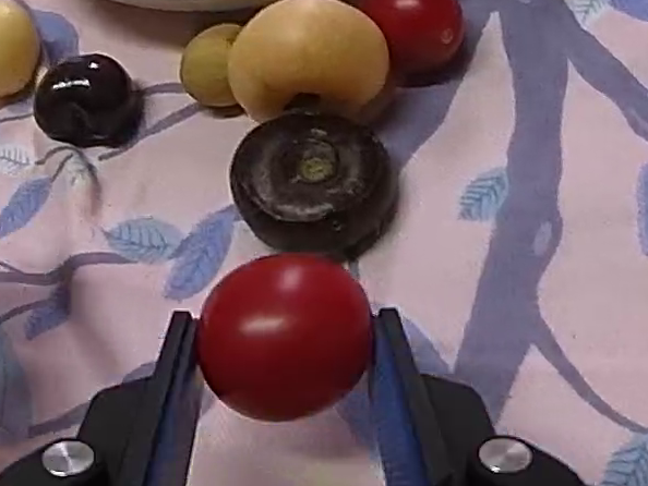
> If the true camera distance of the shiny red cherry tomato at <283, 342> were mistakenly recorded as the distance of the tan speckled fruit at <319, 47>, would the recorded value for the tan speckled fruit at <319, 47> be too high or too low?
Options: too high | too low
too low
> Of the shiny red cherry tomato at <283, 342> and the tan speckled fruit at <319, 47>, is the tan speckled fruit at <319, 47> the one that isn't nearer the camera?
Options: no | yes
yes
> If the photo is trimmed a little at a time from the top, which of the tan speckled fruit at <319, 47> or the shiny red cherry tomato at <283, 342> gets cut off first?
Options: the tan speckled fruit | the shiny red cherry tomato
the tan speckled fruit
